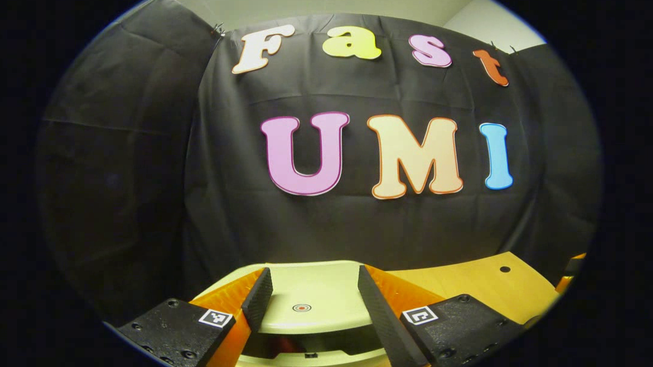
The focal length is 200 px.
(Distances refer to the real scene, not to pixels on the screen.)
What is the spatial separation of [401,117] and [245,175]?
60.1 centimetres

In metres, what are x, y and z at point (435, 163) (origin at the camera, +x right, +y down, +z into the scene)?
(0.367, -0.077, 0.572)

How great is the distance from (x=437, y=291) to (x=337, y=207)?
486mm

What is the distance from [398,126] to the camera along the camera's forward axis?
573mm

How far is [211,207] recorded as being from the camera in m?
0.697

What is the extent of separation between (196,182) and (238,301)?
0.747 metres

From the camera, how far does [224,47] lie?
1.935 ft

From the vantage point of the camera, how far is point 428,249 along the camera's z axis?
626 millimetres

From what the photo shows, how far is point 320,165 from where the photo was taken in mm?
629

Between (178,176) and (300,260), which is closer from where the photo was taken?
(178,176)

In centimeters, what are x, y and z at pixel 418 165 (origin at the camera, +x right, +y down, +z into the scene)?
(30.2, -6.6, 57.9)

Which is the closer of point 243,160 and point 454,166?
point 454,166

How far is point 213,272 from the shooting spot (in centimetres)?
71.3

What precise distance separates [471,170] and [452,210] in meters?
0.182

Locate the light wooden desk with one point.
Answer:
(490, 290)

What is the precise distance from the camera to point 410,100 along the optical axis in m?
0.569

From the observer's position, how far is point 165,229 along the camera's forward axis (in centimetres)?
49.4
